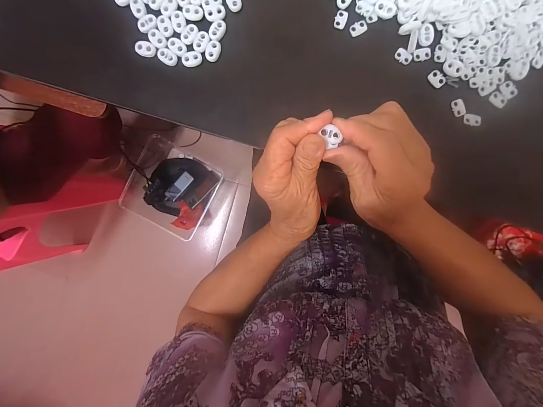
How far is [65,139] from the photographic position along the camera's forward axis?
724mm

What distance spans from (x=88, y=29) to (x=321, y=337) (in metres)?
0.593

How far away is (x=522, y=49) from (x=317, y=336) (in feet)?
1.237

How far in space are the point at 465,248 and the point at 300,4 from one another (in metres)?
0.322

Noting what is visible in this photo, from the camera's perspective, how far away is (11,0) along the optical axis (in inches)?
12.96

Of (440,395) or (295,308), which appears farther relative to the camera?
(295,308)

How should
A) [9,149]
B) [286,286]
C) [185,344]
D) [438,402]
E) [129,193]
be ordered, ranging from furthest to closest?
1. [129,193]
2. [9,149]
3. [286,286]
4. [185,344]
5. [438,402]

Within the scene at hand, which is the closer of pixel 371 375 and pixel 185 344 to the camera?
pixel 371 375

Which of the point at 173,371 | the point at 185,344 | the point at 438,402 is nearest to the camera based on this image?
the point at 438,402

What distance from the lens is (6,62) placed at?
12.56 inches

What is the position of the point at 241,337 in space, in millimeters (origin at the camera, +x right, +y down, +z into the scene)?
(-32, 143, 270)

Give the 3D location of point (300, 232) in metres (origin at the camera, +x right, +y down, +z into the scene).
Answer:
(0.028, 0.028, 0.240)

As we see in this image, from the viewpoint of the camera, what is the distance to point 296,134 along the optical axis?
0.639 feet

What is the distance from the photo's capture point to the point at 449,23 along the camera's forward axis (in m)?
0.263

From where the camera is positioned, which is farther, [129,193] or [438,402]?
[129,193]

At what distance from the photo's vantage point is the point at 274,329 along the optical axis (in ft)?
0.882

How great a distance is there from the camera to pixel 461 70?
27.2 centimetres

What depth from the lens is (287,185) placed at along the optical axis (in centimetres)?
20.9

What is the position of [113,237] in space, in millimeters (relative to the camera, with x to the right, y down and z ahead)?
(-790, 171, 1265)

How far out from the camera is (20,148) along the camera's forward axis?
0.603 meters

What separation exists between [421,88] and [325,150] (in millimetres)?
178

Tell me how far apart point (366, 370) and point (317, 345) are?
4.7 cm

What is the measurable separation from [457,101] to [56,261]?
5.097 feet
